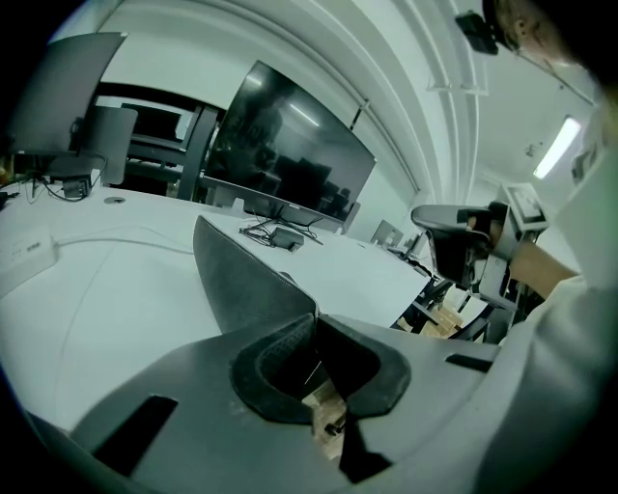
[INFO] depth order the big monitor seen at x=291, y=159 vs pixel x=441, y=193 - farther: Pixel x=441, y=193.
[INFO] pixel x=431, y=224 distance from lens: 16 cm.
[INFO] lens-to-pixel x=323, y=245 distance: 61 cm.
